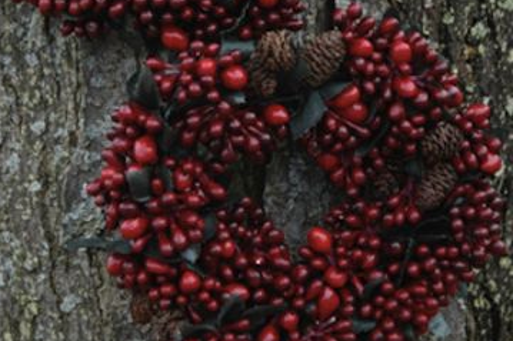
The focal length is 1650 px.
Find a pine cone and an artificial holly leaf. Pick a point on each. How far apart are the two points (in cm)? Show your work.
Pine cone: pixel (323, 57), depth ≈ 71.5 cm
Artificial holly leaf: pixel (99, 244), depth ≈ 71.3 cm
Gap in the image plane ≈ 12.6 cm
Depth gap = 71.5 - 71.3 = 0.2 cm
Straight-line distance = √(gap in the image plane² + depth gap²) = √(12.6² + 0.2²) = 12.6 cm
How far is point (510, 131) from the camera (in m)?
0.78
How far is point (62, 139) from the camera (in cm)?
73.6
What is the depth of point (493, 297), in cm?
77.9
